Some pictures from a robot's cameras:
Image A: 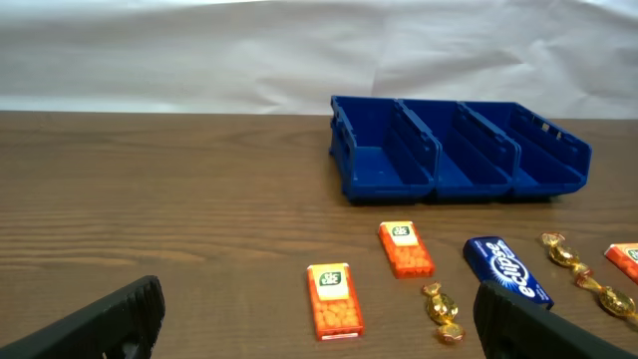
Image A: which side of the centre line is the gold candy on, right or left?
right
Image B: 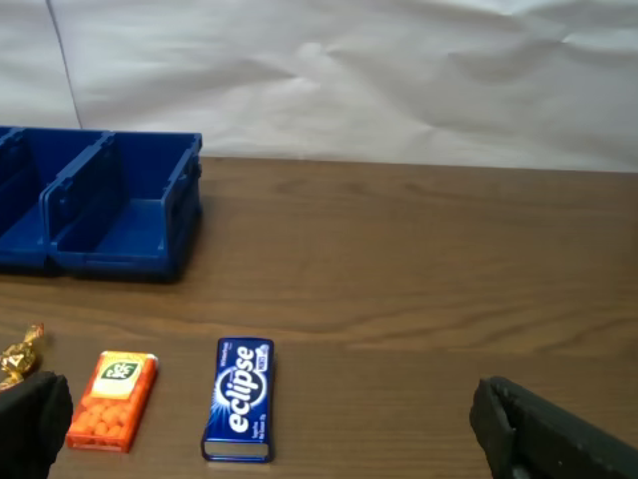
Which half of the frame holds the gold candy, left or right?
left
